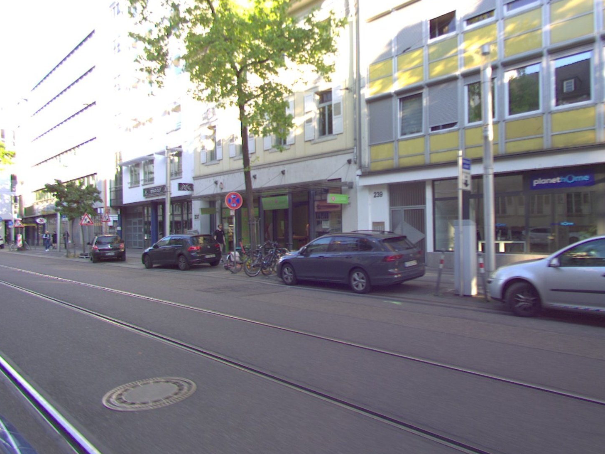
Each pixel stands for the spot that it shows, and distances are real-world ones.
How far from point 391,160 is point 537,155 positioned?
523 centimetres

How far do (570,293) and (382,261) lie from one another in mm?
4034

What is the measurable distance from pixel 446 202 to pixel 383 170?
261 centimetres

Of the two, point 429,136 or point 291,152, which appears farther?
point 291,152

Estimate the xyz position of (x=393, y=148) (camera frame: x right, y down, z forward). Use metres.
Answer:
(3.44, -2.87, 15.36)

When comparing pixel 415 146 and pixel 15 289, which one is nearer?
pixel 15 289

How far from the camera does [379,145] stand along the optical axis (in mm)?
15808

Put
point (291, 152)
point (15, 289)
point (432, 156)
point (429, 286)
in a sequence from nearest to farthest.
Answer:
point (429, 286), point (15, 289), point (432, 156), point (291, 152)

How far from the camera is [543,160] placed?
37.3ft

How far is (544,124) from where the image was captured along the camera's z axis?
11590 mm

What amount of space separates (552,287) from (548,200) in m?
12.1

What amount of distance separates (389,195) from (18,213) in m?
60.6

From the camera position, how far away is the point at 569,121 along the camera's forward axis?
11.1 m

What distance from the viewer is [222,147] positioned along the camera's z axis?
23610 mm

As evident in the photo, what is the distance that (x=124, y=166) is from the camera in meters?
32.6

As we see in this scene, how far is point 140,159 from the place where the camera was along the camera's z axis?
29.6 meters

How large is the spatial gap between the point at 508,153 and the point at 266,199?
1212 cm

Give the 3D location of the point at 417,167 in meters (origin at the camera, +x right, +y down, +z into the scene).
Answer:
(4.09, -2.05, 14.43)

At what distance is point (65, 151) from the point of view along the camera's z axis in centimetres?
4405

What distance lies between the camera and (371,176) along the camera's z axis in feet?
51.6

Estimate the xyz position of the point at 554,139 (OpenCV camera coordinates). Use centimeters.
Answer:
(725, -245, 1138)

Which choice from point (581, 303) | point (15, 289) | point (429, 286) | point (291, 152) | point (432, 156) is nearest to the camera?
point (581, 303)

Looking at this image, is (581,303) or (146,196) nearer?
(581,303)
